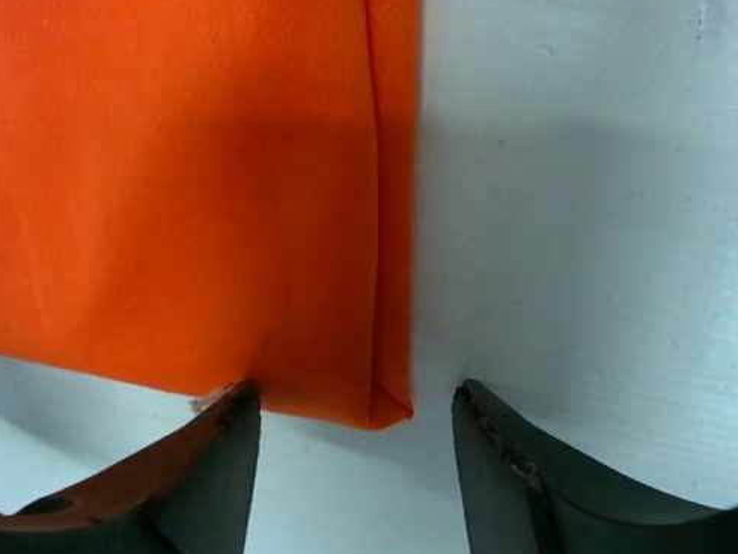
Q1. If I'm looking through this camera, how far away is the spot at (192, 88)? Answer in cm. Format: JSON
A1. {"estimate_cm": 12.9}

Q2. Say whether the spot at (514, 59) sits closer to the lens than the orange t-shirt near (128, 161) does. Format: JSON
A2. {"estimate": true}

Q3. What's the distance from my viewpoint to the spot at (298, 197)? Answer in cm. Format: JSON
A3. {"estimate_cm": 13.2}

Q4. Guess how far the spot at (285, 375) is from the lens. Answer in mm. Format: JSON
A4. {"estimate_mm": 155}

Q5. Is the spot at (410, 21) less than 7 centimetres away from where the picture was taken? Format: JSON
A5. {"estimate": false}

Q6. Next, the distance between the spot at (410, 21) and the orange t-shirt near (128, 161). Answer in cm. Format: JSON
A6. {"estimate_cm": 7.5}

